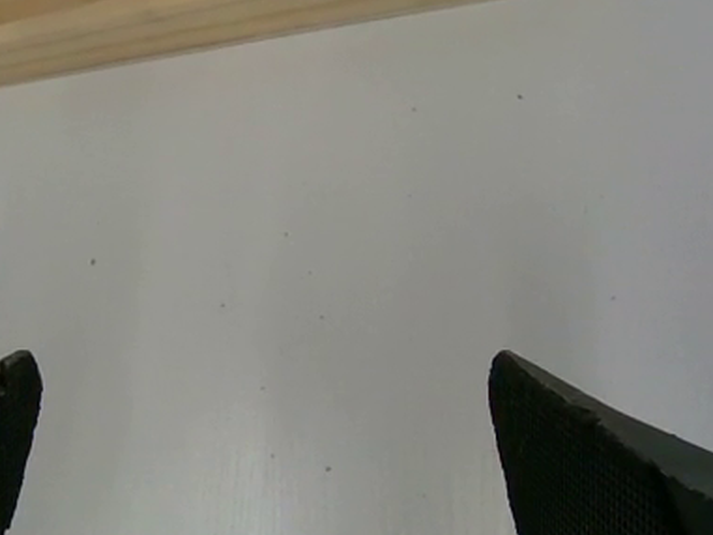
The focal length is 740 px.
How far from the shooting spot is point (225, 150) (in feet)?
1.487

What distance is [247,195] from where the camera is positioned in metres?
0.438

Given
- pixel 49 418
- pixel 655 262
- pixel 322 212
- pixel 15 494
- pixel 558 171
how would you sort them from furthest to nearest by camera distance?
pixel 49 418 → pixel 322 212 → pixel 558 171 → pixel 655 262 → pixel 15 494

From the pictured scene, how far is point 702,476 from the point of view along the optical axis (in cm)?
9.0

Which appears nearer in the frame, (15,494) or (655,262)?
(15,494)

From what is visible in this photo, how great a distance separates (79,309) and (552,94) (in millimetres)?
315

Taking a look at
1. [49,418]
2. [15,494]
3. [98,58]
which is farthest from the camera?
[98,58]

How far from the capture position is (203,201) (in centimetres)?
45.0

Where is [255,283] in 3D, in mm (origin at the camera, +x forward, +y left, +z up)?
(420, 59, -9)

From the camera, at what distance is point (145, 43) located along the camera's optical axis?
47.8cm

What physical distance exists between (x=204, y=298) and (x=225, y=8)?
0.574ft

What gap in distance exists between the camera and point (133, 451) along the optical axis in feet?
1.387

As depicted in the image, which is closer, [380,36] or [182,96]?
[380,36]

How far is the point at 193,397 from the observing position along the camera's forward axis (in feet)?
1.367

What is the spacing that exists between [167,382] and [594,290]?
24.0cm

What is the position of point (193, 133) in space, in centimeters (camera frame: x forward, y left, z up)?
(46.7, 10.6, 8.7)

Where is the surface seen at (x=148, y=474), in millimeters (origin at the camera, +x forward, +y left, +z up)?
(415, 121, -120)

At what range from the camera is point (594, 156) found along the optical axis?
0.366 meters

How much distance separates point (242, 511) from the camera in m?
0.387

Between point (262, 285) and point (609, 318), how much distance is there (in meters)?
0.183

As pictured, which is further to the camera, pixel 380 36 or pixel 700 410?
pixel 380 36

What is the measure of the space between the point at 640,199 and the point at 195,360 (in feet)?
0.821

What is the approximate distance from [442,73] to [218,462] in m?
0.248
